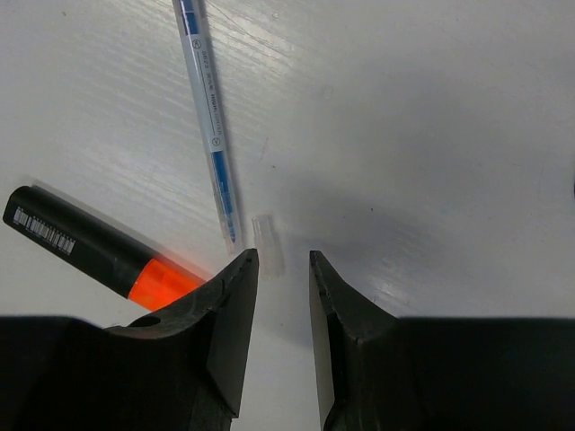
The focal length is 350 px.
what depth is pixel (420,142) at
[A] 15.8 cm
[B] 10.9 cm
A

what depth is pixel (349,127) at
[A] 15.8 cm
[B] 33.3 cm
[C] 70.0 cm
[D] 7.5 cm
A

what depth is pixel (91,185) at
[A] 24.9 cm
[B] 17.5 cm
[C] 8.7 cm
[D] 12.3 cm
B

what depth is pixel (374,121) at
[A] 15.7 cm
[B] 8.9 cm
A

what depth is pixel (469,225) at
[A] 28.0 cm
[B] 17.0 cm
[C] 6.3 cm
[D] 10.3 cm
B

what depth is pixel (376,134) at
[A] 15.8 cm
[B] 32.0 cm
A

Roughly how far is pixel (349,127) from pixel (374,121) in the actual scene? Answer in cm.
1.1 cm

